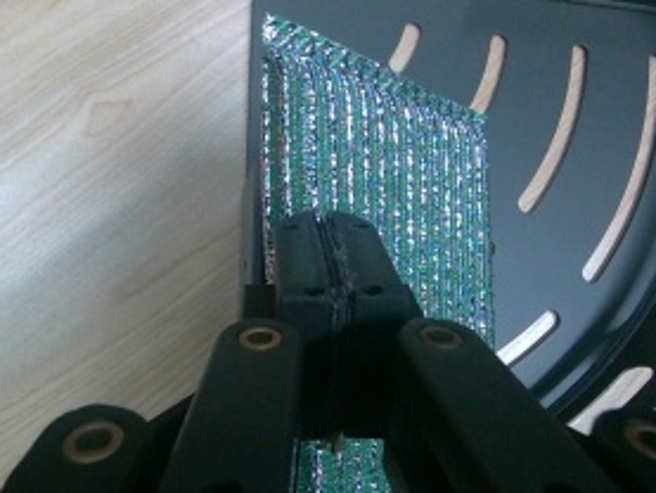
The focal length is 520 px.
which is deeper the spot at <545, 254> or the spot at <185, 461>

The spot at <545, 254>

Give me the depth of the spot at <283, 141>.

Approx. 5.3 inches

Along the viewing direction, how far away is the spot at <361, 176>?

Approx. 6.0 inches

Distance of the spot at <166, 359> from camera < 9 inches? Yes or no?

Yes

